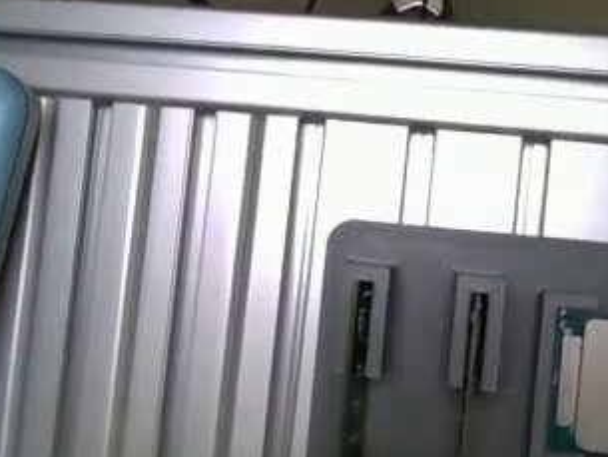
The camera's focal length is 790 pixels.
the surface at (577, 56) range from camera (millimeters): 266
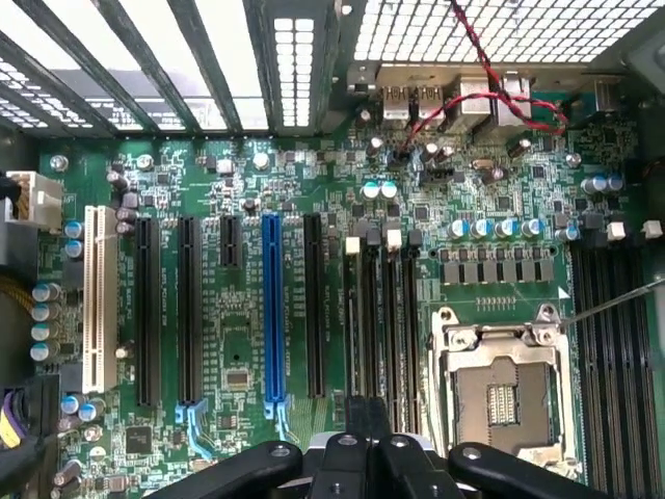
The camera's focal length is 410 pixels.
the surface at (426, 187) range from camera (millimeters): 217
